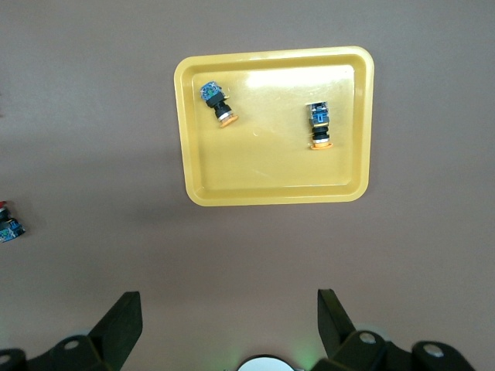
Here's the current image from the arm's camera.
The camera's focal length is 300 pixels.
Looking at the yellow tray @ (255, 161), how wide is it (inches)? 12.9 inches.
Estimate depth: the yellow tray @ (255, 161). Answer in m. 0.563 metres.
